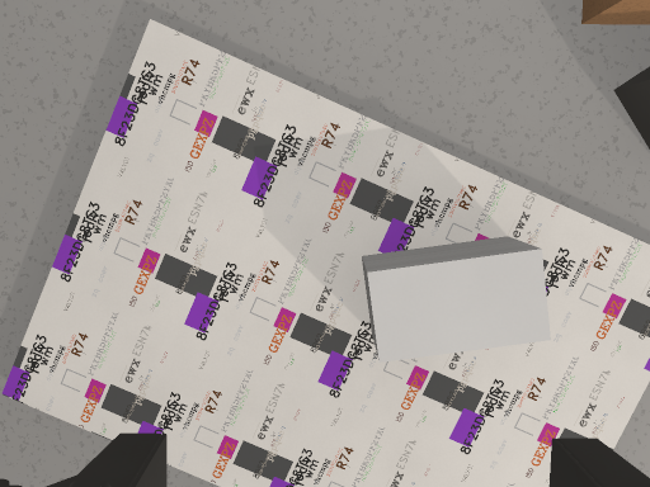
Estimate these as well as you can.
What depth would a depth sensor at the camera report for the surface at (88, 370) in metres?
0.261 m.

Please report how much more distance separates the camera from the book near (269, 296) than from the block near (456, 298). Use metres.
0.042 m.

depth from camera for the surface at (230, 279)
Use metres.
0.256 m.

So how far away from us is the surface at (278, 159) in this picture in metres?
0.250 m.

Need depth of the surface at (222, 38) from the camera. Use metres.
0.256 m.

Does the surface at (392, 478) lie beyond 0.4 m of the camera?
No.

